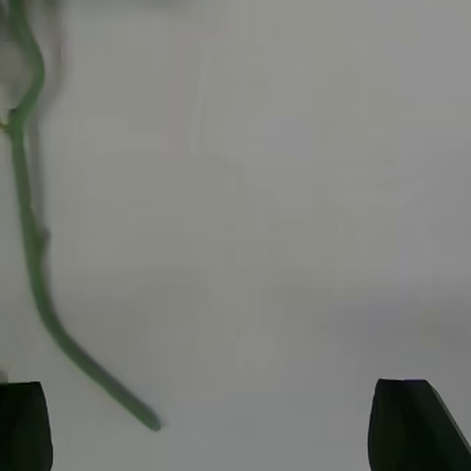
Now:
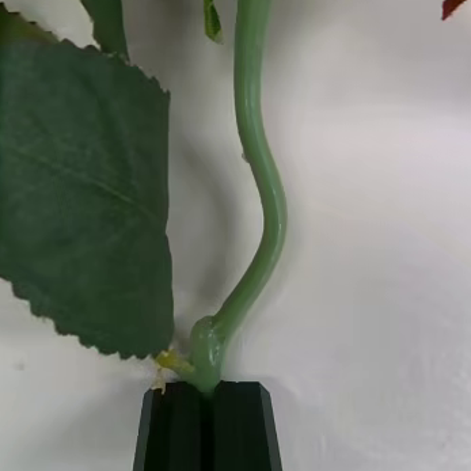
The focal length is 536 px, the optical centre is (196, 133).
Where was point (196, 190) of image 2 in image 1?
[88, 51]
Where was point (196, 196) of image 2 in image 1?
[89, 54]
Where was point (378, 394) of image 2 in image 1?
[193, 150]
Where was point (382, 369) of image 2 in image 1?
[193, 137]
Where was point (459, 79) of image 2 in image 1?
out of view
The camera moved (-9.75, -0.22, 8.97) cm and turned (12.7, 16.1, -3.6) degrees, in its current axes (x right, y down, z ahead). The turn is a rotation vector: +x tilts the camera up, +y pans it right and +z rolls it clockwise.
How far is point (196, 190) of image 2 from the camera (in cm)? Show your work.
Match in image 1: (88, 51)
Lens distortion: small
Without the rotation = (88, 51) rotated by (-12.7, -16.1, 3.6) degrees = (-79, 157)
Shift in x = -79 - 196 = -275 px
Pixels from centre = -79 - 196 = -275 px
Depth = (focal length × move right - pixels from centre × move ahead) / shift = (536 × (-9.75) - (-275) × 8.97) / (-275) = (-5226 - (-2466.75)) / (-275) = -2759.25 / (-275) = 10.0 cm
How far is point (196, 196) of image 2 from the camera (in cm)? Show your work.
Match in image 1: (89, 54)
Lens distortion: small
Without the rotation = (89, 54) rotated by (-12.7, -16.1, 3.6) degrees = (-78, 160)
Shift in x = -78 - 196 = -274 px
Pixels from centre = -78 - 196 = -274 px
Depth = (focal length × move right - pixels from centre × move ahead) / shift = (536 × (-9.75) - (-274) × 8.97) / (-274) = (-5226 - (-2457.78)) / (-274) = -2768.22 / (-274) = 10.1 cm
